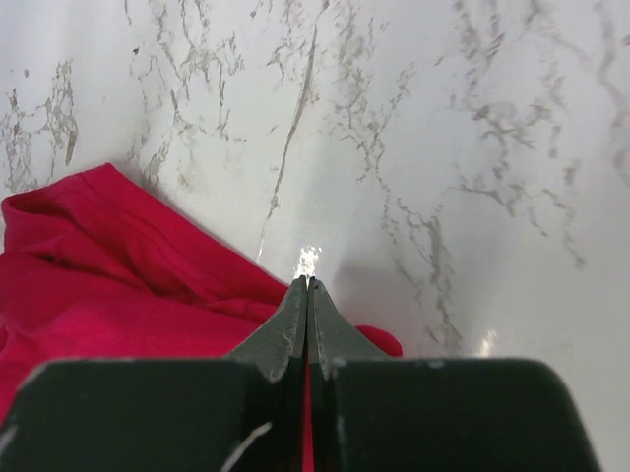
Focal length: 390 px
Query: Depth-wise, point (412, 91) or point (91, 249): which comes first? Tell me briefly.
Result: That's point (412, 91).
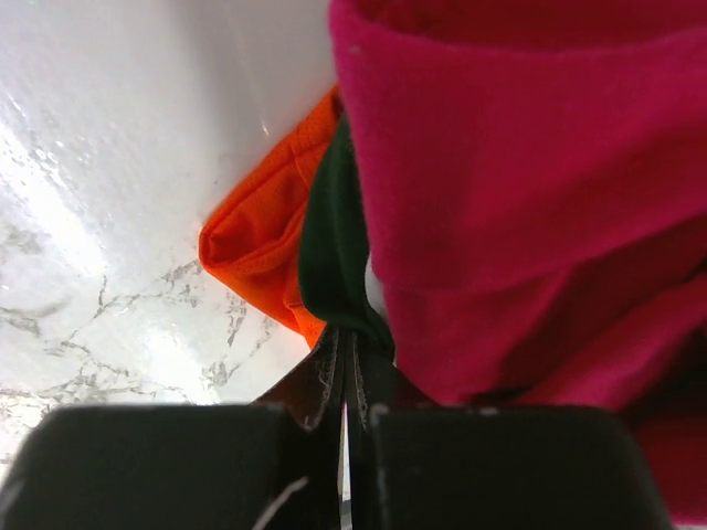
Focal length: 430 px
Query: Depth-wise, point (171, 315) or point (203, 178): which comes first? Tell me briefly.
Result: That's point (203, 178).
